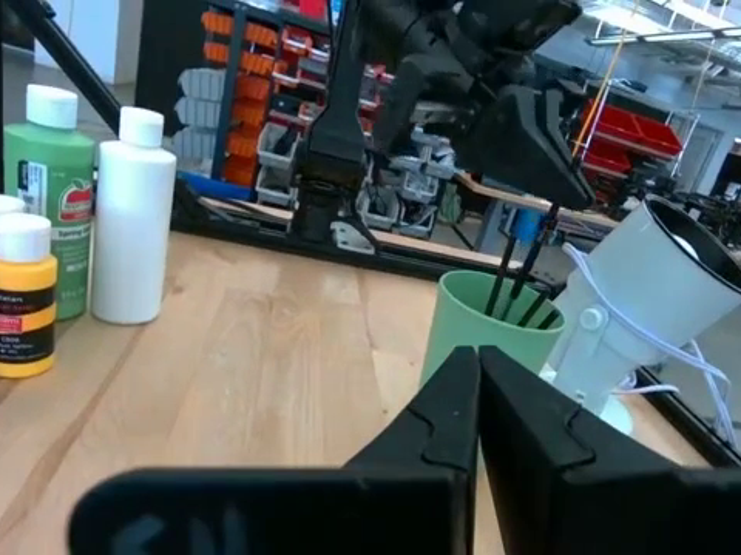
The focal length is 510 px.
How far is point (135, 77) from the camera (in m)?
3.549
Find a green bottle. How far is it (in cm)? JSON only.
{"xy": [47, 148], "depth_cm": 32.3}
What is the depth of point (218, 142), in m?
2.276
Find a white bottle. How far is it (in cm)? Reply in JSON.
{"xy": [136, 171], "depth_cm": 35.0}
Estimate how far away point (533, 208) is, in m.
2.218
